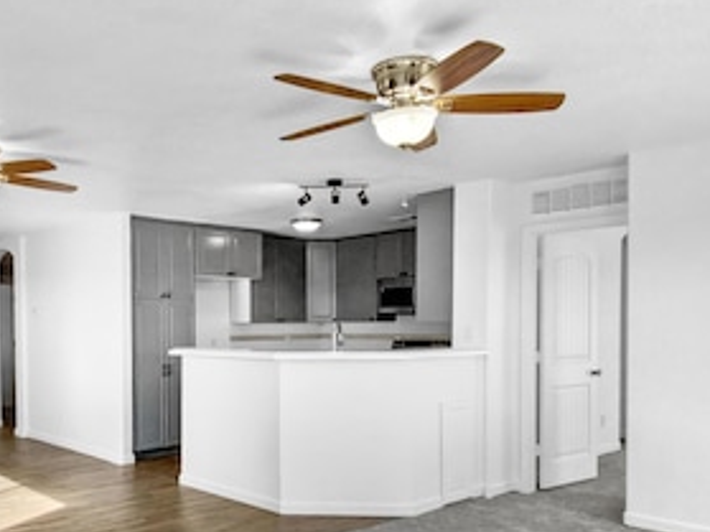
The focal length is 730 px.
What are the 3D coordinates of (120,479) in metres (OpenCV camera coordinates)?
(-2.10, 1.91, 6.15)

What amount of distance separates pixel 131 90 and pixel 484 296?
3.41 meters

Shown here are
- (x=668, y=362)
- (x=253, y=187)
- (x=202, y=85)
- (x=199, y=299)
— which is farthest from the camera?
(x=199, y=299)

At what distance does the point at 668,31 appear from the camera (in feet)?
10.7

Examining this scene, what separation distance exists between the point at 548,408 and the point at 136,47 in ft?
14.9

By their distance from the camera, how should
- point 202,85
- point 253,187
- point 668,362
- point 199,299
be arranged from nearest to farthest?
1. point 202,85
2. point 668,362
3. point 253,187
4. point 199,299

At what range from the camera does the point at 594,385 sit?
6.91 meters

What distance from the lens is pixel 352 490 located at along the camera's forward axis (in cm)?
518

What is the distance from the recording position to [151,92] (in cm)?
368

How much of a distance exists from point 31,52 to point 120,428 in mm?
4773

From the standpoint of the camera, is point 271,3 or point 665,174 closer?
point 271,3

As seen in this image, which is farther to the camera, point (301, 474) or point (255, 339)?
point (255, 339)

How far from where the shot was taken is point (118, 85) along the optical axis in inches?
140

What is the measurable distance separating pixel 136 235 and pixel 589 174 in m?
4.25

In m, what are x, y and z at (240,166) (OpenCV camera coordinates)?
(-0.86, -0.69, 5.39)

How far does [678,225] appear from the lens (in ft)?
16.6

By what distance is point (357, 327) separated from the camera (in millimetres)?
8348

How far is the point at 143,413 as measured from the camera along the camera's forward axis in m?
7.29

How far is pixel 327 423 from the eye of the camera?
5.26m

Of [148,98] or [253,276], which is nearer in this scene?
[148,98]

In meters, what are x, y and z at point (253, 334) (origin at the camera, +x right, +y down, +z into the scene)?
(-1.29, 0.88, 8.96)

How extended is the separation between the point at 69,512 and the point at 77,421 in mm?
2824

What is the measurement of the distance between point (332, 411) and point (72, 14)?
10.9 feet
